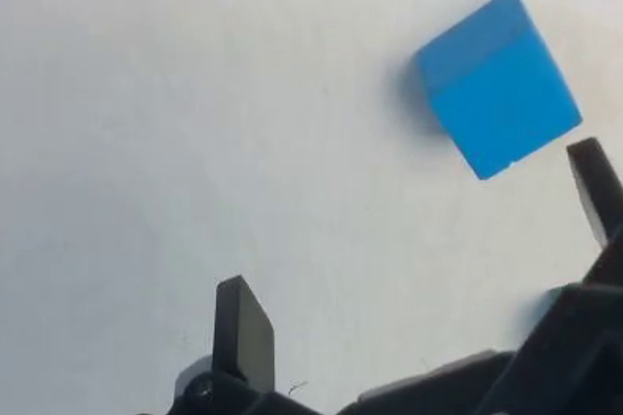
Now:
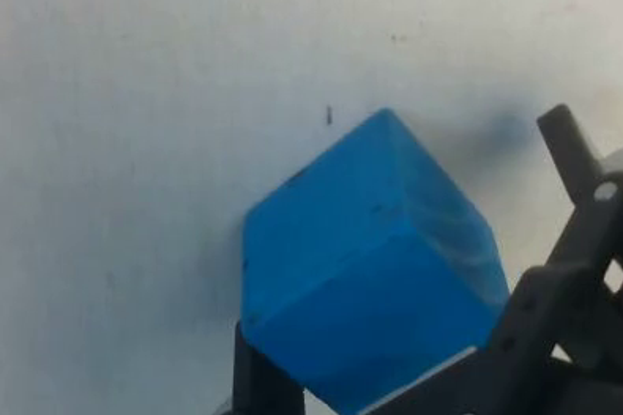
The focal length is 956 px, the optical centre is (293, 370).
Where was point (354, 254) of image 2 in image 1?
[502, 49]
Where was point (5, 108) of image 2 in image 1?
out of view
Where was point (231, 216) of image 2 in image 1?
[410, 54]
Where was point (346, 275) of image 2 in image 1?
[496, 61]
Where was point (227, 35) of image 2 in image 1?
out of view
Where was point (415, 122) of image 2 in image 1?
out of view
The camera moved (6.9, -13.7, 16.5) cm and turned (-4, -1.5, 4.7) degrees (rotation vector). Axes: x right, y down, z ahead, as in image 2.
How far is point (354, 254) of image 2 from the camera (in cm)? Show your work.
Match in image 1: (502, 49)
Lens distortion: small
With the camera's turn undone = (502, 49) rotated by (4, 1.5, -4.7) degrees = (504, -47)
Disparity in y = -47 − 254 = -301 px
Pixels from centre = -47 − 370 = -417 px
Depth = (focal length × move down − pixels from centre × move ahead) ÷ disparity = (956 × (-13.7) − (-417) × 16.5) ÷ (-301) = (-13097.2 − (-6880.5)) ÷ (-301) = -6216.7 ÷ (-301) = 20.7 cm
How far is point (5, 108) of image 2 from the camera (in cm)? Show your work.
Match in image 1: out of view, so can't triangulate
Depth ≈ 24.0 cm
